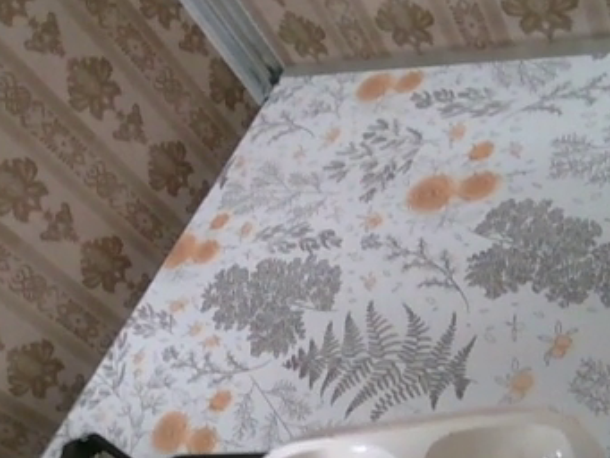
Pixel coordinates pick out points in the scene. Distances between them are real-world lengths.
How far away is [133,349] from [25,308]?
13.1 cm

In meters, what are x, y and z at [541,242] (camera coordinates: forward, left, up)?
(0.530, -0.170, -0.011)

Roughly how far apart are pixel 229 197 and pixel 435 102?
0.23 metres

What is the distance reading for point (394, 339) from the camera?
0.54m

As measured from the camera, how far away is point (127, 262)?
0.81 m

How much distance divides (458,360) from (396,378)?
0.05m

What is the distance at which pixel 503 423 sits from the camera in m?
0.12

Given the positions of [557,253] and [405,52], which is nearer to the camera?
[557,253]

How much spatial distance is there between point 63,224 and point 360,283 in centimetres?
34.4

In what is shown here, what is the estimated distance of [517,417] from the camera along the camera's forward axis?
115 millimetres

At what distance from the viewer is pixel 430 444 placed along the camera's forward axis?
0.12 meters

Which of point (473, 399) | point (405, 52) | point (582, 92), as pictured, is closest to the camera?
point (473, 399)

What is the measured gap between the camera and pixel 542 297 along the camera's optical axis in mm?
501

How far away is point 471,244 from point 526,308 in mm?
78

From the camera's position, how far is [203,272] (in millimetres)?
707

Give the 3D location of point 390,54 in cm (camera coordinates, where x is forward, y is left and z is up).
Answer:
(79.7, -9.2, 19.0)

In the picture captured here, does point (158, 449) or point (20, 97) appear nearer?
point (158, 449)

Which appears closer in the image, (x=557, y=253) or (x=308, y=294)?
(x=557, y=253)

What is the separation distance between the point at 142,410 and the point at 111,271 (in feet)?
0.70

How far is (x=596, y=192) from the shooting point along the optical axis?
0.53 m

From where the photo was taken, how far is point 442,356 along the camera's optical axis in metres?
0.51

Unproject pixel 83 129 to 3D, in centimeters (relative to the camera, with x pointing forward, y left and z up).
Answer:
(74.5, 24.1, 10.8)

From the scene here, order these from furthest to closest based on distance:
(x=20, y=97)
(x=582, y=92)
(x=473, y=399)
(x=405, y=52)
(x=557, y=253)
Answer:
1. (x=405, y=52)
2. (x=20, y=97)
3. (x=582, y=92)
4. (x=557, y=253)
5. (x=473, y=399)
